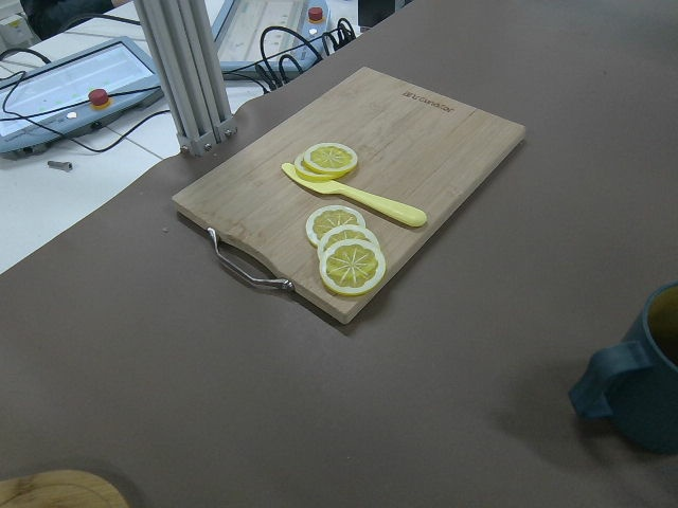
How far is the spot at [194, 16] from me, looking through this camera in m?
0.483 m
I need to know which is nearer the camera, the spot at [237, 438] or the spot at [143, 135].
the spot at [237, 438]
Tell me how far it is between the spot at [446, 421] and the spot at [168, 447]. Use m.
0.204 m
